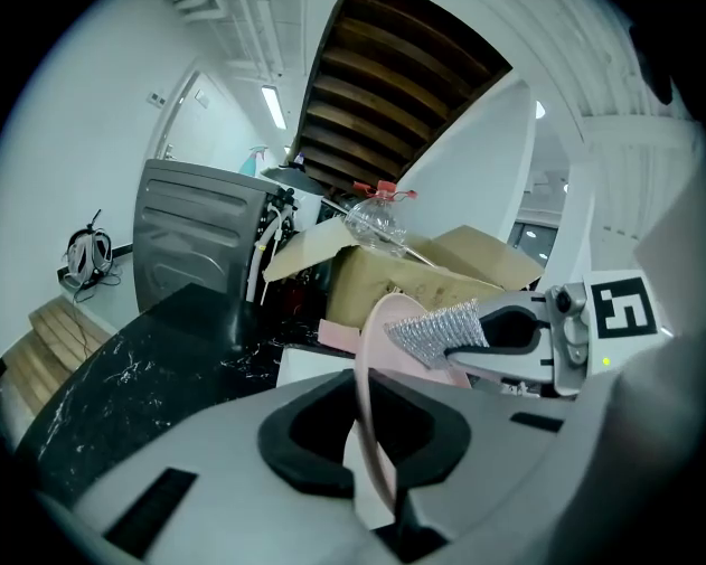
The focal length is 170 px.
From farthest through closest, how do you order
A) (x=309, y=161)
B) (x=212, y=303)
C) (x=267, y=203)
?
(x=309, y=161) > (x=267, y=203) > (x=212, y=303)

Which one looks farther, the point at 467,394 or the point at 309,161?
the point at 309,161

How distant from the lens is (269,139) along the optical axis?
2703mm

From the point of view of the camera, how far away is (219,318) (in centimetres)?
28.8

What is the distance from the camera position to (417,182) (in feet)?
5.432

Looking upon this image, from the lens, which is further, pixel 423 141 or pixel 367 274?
pixel 423 141

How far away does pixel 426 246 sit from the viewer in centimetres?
94.6

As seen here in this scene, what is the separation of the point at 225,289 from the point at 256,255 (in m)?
0.162

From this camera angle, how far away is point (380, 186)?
0.533m

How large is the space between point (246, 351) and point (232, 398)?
0.303 feet

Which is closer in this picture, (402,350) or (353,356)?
(402,350)

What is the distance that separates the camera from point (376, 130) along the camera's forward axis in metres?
1.356

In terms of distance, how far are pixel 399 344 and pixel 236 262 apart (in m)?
0.514

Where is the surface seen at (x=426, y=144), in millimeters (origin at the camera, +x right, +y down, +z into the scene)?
(721, -1355, 1313)

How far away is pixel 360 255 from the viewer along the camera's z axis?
40.2 centimetres

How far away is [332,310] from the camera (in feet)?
1.756

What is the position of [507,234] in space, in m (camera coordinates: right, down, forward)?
(0.829, -0.261, 0.704)

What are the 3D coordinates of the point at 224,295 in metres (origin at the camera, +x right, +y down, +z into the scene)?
(-0.315, 0.033, 0.357)

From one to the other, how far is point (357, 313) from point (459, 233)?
0.841 meters

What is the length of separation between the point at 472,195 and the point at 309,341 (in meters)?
1.287

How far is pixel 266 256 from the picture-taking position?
514mm

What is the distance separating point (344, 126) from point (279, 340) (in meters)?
1.940

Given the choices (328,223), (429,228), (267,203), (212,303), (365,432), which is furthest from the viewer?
(429,228)
